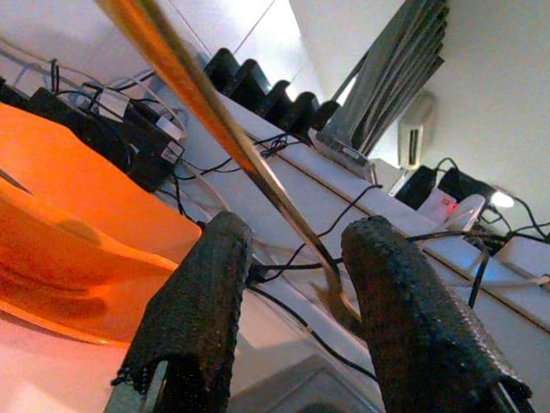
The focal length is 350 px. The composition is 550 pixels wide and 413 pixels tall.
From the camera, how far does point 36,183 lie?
0.867 feet

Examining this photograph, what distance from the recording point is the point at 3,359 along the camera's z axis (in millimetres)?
148

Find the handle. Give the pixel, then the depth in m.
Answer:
[259, 164], 0.063 m

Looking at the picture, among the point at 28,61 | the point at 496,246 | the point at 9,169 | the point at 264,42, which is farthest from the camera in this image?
the point at 264,42

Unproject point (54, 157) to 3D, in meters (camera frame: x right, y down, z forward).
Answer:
(-0.180, -0.038, 0.280)

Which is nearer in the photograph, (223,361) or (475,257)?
(223,361)

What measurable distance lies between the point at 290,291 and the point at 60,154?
1.210ft

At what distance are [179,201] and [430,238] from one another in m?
0.40

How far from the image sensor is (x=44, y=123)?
0.902 ft

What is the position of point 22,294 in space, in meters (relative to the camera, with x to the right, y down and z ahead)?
(-0.130, 0.047, 0.177)

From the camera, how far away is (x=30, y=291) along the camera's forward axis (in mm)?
184

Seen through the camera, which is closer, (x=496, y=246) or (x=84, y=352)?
(x=84, y=352)

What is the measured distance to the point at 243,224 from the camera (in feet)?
0.32

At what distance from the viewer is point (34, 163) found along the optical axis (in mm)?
265

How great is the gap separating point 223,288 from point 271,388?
261mm

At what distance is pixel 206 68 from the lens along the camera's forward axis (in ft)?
2.59

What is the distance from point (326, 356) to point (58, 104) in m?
0.46

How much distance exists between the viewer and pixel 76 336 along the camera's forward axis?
0.17 meters
